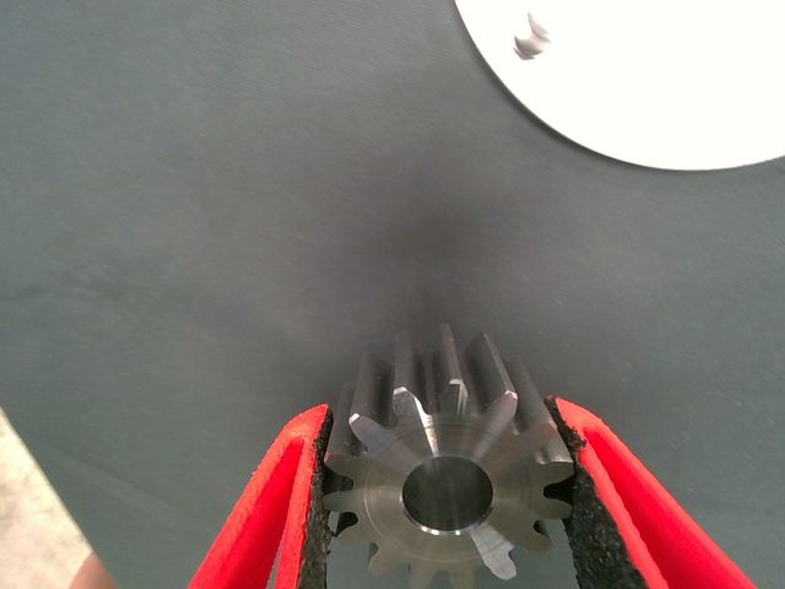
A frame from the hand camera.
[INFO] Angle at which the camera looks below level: 69°
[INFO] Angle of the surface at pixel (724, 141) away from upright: 84°
